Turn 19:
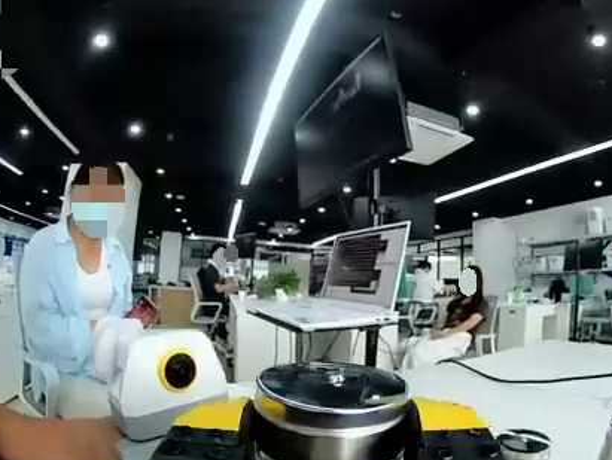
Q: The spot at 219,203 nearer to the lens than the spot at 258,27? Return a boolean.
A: False
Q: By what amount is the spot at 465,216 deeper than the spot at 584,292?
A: I'd say 2.86 meters.
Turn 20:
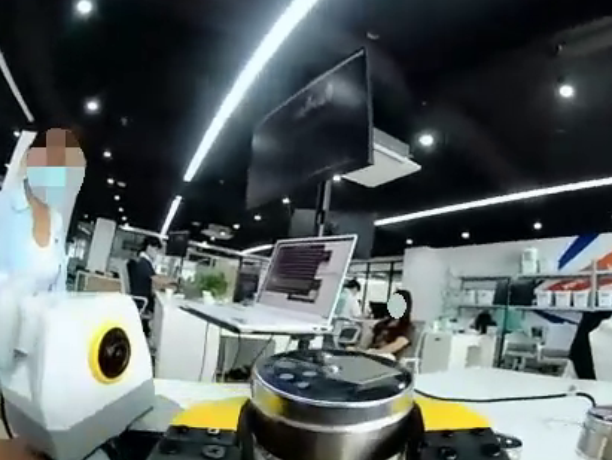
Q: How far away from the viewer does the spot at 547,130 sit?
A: It's 2.48 meters away.
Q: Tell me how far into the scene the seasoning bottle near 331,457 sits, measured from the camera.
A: It's about 0.07 meters away.
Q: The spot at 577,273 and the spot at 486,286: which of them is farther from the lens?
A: The spot at 486,286 is more distant.
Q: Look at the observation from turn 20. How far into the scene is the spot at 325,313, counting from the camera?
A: About 0.73 meters.
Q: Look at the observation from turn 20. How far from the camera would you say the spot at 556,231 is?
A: About 4.19 meters.
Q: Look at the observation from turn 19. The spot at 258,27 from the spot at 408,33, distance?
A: Looks like 1.26 meters.
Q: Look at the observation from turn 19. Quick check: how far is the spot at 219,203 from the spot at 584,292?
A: Roughly 6.44 meters.
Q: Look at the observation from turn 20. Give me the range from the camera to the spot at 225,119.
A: Somewhere near 2.93 meters.
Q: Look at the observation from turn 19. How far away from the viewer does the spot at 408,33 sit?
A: The camera is 2.19 meters from the spot at 408,33.
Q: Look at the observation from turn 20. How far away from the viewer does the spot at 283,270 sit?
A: I'd say 0.94 meters.
